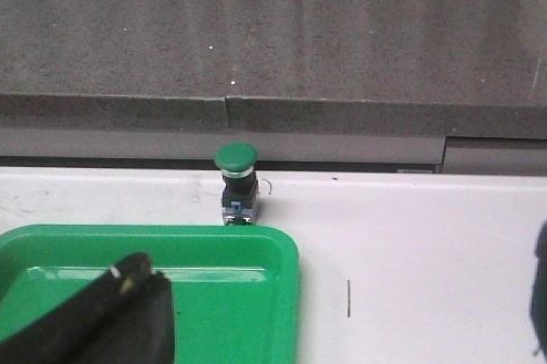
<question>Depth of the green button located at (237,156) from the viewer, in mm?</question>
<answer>approximately 488 mm</answer>
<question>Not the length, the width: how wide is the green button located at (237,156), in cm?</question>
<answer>approximately 3.6 cm</answer>
